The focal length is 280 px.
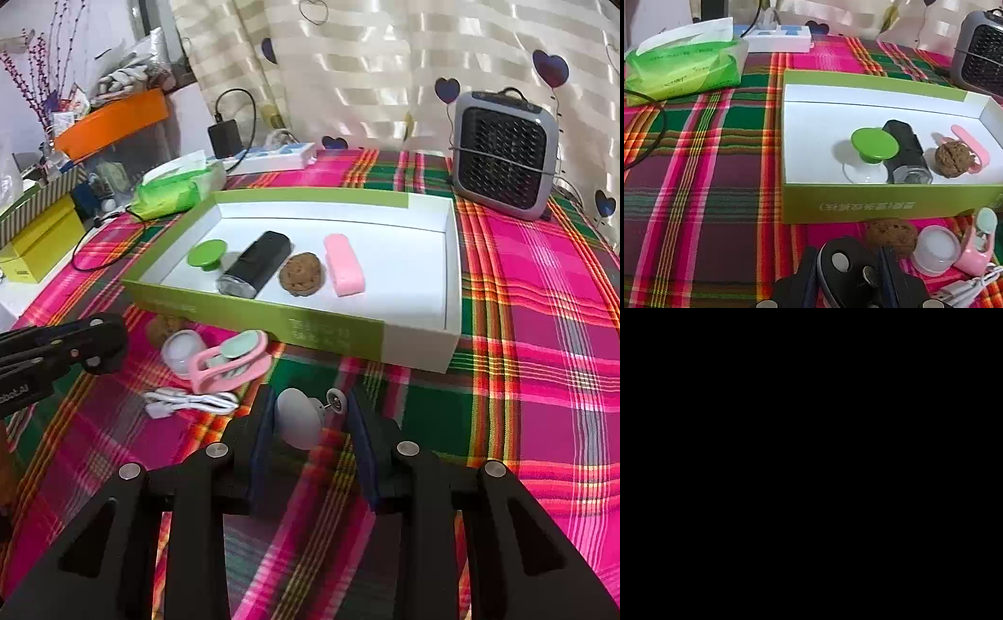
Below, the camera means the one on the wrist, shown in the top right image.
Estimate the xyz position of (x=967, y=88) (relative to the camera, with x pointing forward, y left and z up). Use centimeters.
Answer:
(37.1, -23.2, 10.7)

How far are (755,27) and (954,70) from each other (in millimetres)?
321

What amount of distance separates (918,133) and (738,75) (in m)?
0.194

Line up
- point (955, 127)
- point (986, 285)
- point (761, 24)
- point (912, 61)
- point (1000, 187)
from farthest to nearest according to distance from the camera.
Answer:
point (912, 61) > point (761, 24) > point (955, 127) > point (1000, 187) > point (986, 285)

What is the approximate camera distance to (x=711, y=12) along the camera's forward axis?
0.365 meters

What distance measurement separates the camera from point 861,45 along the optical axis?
18.77 inches

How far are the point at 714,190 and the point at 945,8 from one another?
0.524 meters

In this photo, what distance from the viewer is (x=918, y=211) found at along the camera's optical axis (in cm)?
16.8

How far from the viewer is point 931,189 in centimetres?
15.4

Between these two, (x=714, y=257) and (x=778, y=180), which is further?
(x=778, y=180)

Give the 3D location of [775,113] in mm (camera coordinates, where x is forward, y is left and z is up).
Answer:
(261, 36, 39)

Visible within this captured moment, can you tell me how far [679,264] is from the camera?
138 mm

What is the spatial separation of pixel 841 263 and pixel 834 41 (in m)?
0.442

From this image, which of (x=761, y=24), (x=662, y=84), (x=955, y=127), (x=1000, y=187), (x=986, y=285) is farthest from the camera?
(x=761, y=24)

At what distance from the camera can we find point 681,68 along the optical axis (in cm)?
26.6

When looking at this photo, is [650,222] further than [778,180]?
No

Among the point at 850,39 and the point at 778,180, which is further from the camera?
the point at 850,39

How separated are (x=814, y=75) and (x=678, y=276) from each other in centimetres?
20.4

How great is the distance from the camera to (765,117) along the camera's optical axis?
25.4 centimetres

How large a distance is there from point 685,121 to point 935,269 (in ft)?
0.781

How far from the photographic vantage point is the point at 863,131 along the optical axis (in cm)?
19.4

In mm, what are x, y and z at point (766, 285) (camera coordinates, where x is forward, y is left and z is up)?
(134, 26, -69)

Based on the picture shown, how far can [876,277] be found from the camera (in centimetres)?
10.6
